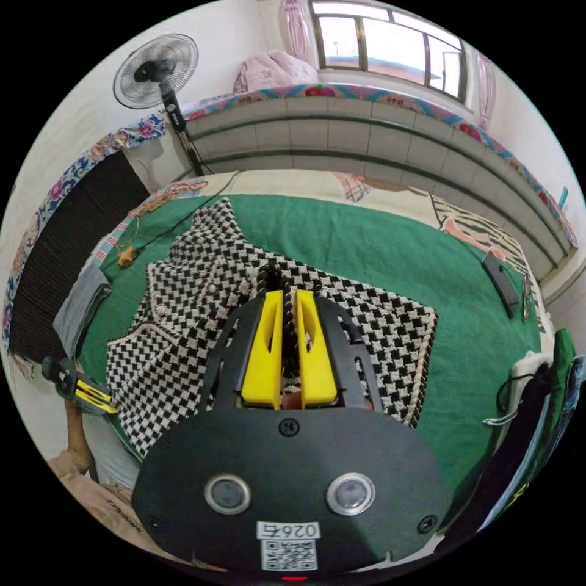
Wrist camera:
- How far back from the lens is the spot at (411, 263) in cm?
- ~34.9 cm
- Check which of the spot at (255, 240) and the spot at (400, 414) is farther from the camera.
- The spot at (255, 240)
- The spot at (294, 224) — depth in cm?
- ~42.7 cm
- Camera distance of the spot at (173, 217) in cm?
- ~54.8 cm
